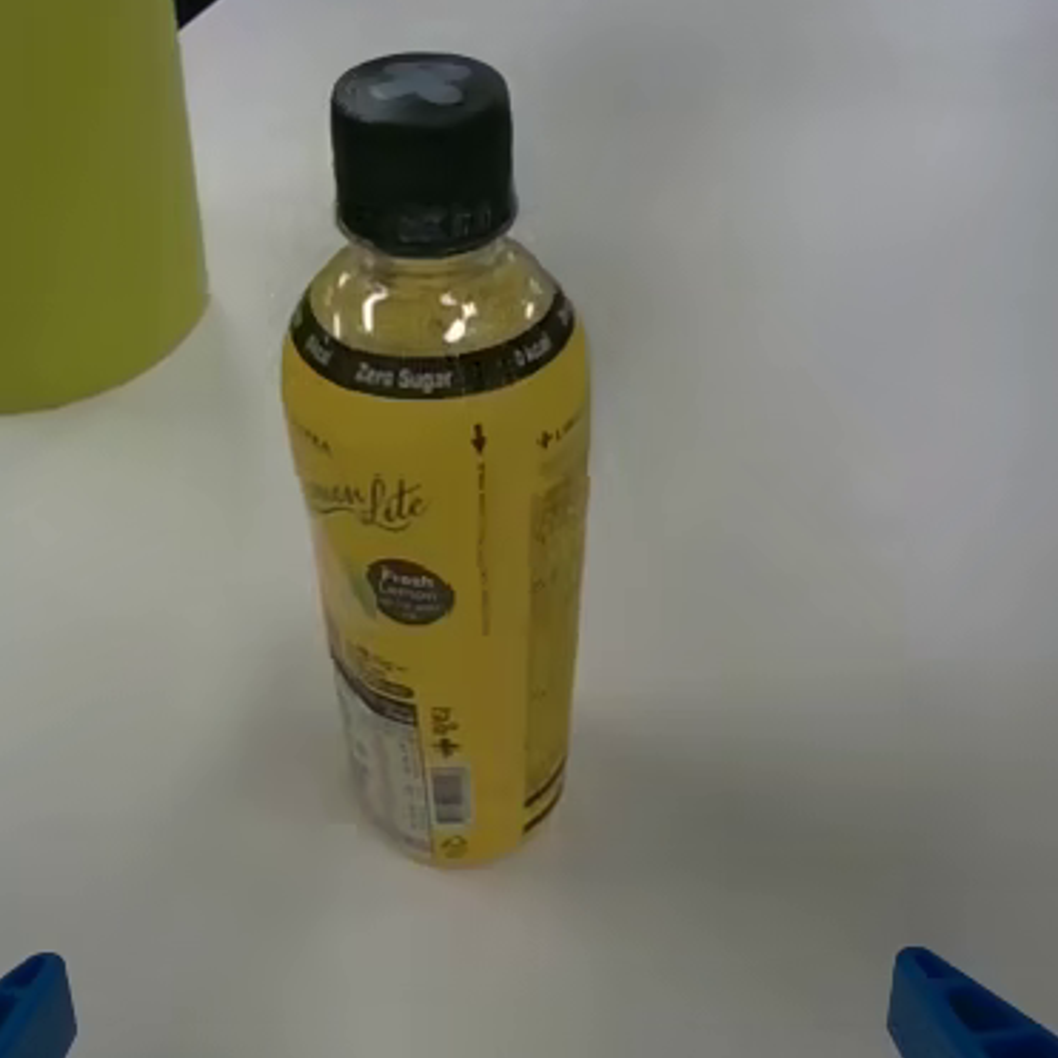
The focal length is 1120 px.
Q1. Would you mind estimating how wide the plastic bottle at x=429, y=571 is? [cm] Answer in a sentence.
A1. The width of the plastic bottle at x=429, y=571 is 5.9cm.

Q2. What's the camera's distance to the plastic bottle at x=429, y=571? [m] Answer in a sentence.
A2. Relative to the camera, the plastic bottle at x=429, y=571 sits at a depth of 0.226m.

